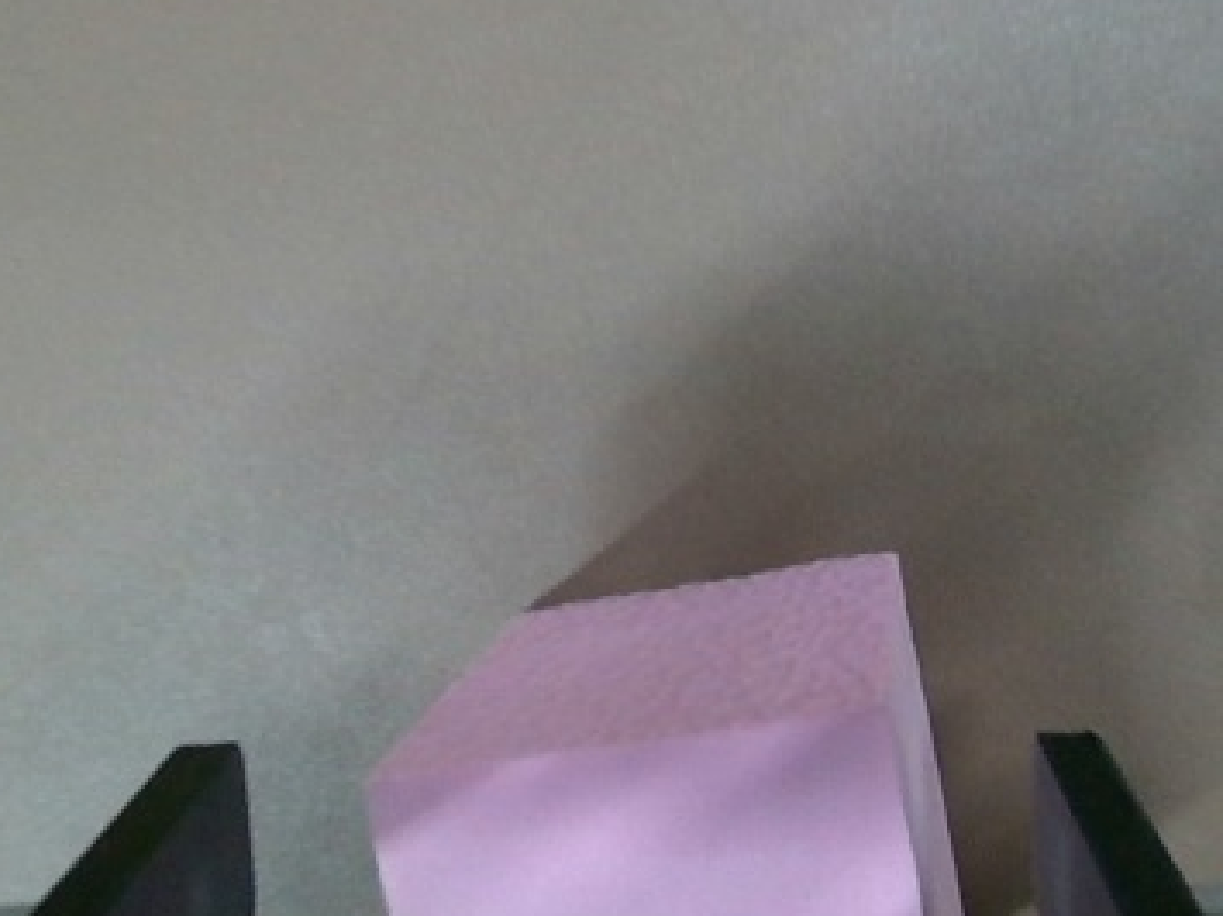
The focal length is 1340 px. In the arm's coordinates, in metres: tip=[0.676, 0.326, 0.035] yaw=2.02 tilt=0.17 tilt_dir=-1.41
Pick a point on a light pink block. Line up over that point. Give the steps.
Light pink block: at (663, 831)
Where the gripper would land: (647, 755)
Gap right in the image ≈ 0.007 m
Gap up in the image ≈ 0.003 m
Image right, in the arm's axes = (cos(yaw), sin(yaw)) = (cos(2.02), sin(2.02)) = (-0.434, 0.901)
Image up, in the arm's axes = (-sin(yaw), cos(yaw)) = (-0.901, -0.434)
Move = gap right × image right + gap up × image up = 0.007 × (-0.434, 0.901) + 0.003 × (-0.901, -0.434) = (-0.006, 0.005) m
Goal = tip + move = (0.676, 0.326) + (-0.006, 0.005) = (0.670, 0.331) m
Distance to move = √((-0.006)² + 0.005²) = 0.008 m
Lined up before moving (within 0.02 m)? 0.008 < 0.02, so yes
